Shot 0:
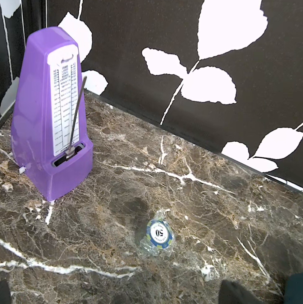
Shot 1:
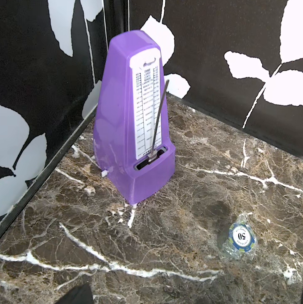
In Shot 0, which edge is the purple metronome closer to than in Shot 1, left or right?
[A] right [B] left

B

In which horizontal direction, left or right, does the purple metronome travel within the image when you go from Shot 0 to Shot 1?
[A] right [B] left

A

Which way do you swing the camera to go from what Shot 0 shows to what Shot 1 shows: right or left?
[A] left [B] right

A

